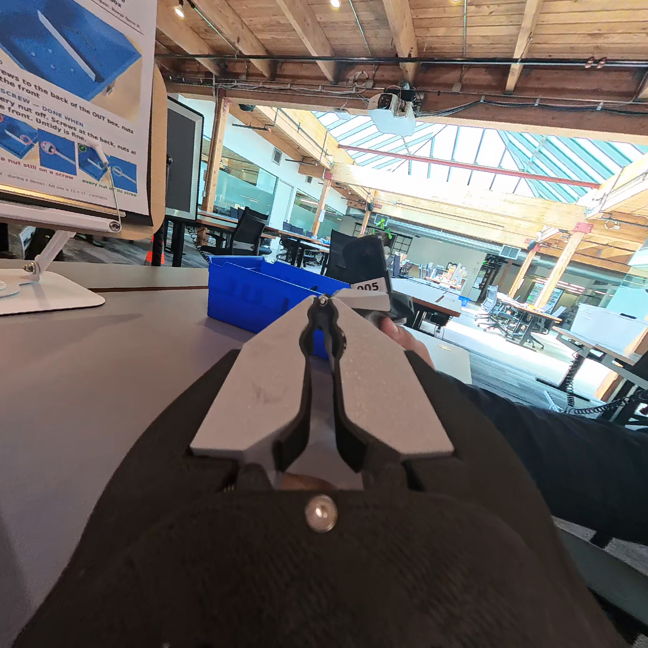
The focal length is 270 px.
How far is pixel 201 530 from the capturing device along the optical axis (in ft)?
0.156

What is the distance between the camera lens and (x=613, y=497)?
24.8cm

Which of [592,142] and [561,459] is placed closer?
[561,459]

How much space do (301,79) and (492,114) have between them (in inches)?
117.57

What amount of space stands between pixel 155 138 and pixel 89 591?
0.480 metres

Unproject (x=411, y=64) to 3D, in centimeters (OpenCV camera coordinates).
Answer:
(109.0, -322.5, 338.5)

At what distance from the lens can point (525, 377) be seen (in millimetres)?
3449

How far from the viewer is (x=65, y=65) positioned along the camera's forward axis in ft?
0.926

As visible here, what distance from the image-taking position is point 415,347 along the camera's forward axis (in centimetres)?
24.0

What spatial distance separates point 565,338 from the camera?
3.198 meters

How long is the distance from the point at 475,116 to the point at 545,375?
355.6cm

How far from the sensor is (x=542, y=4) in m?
2.463

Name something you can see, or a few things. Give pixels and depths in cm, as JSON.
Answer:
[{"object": "worktop", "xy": [88, 350], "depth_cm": 28.9}]

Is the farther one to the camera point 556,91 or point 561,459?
point 556,91

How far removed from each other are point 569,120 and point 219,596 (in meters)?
4.876

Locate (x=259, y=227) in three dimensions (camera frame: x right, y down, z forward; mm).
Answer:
(-764, -1138, 3199)

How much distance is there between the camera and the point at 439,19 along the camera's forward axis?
2.888 meters
